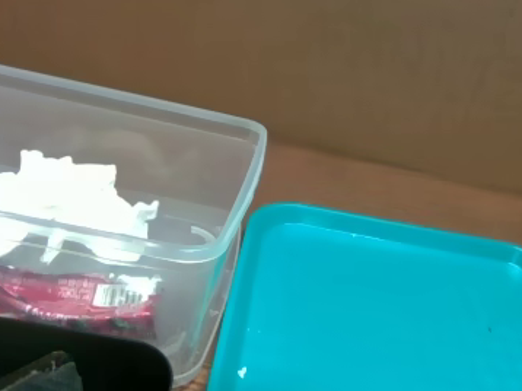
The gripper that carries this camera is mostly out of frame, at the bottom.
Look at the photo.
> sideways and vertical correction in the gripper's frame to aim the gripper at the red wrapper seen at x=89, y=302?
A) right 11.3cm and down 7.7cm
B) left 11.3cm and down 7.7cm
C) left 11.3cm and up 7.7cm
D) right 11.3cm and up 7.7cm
B
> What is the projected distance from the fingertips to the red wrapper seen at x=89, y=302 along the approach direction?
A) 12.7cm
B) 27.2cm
A
